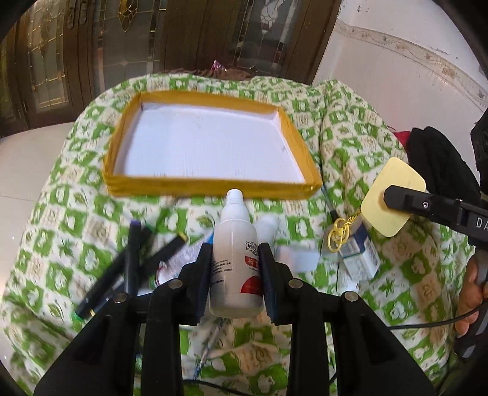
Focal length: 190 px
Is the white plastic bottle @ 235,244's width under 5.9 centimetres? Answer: Yes.
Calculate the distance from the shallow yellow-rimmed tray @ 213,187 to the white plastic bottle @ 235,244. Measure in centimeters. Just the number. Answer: 13.5
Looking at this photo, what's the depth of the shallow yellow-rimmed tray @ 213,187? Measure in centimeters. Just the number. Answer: 23.3
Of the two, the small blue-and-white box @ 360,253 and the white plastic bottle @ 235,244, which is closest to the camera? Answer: white plastic bottle
